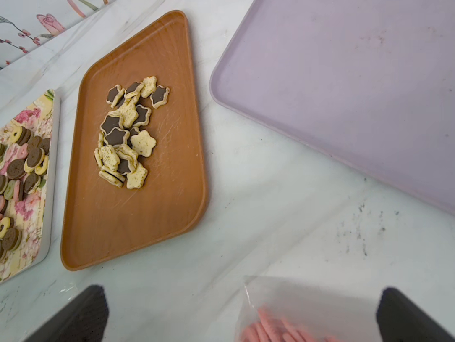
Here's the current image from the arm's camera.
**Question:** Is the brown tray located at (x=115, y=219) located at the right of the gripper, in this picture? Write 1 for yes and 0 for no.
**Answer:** 0

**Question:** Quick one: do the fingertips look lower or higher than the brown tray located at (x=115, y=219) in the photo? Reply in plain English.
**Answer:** In the photo, the fingertips appear lower than the brown tray located at (x=115, y=219).

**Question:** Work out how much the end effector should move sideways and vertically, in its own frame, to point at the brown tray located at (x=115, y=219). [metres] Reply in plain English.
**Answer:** Go 0.157 metres left and 0.140 metres down.

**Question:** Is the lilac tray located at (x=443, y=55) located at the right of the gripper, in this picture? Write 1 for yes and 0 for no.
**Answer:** 1

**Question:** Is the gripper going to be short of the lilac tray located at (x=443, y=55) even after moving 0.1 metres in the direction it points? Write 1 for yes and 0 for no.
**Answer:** 1

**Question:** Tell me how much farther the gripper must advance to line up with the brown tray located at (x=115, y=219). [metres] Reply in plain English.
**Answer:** The brown tray located at (x=115, y=219): 0.208 metres.

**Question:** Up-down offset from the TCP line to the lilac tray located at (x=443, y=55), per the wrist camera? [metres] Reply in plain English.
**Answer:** Approximately 0.048 metres up.

